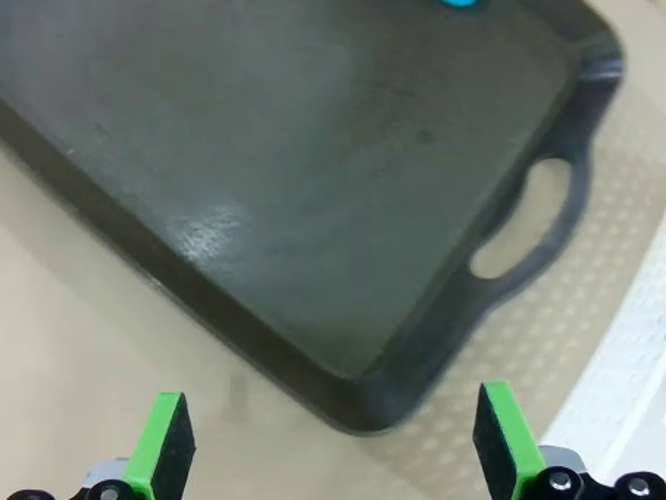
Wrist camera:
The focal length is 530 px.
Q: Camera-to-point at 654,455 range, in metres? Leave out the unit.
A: 0.274
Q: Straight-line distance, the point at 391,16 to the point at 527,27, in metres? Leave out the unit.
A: 0.090
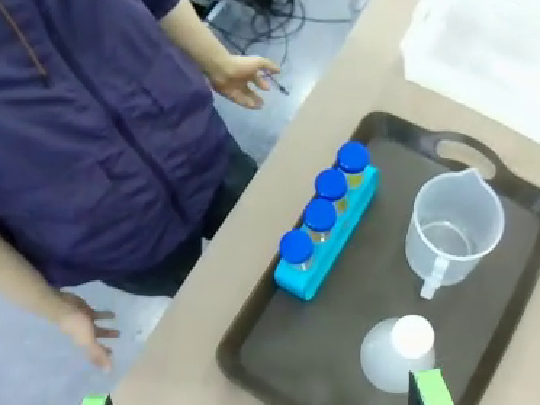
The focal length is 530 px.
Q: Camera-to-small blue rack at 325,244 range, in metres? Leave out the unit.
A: 0.583
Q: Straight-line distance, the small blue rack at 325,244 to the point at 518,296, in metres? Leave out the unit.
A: 0.241
